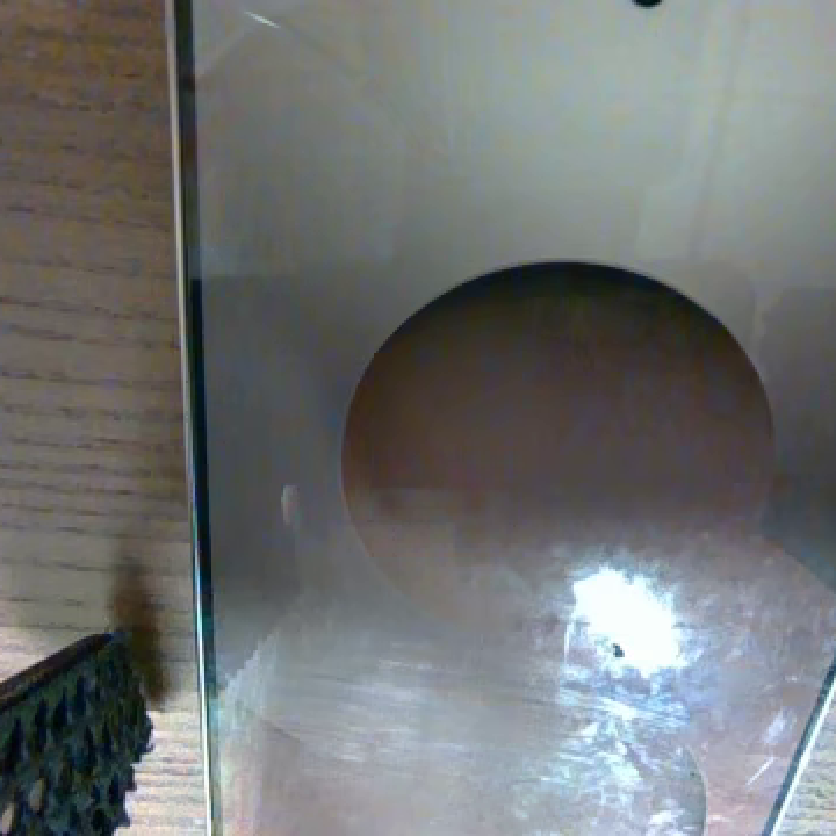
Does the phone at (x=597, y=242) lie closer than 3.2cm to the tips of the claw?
no
